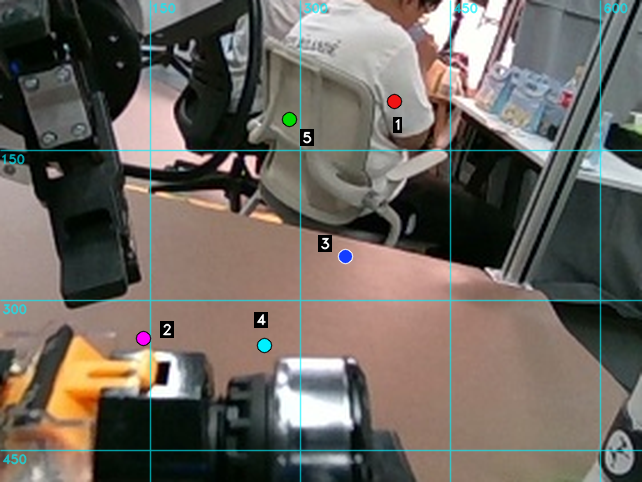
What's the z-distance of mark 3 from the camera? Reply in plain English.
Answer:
It's 142.2 cm away.
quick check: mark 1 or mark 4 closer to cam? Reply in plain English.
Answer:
Going with mark 4.
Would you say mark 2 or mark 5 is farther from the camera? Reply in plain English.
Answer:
Mark 5 is further.
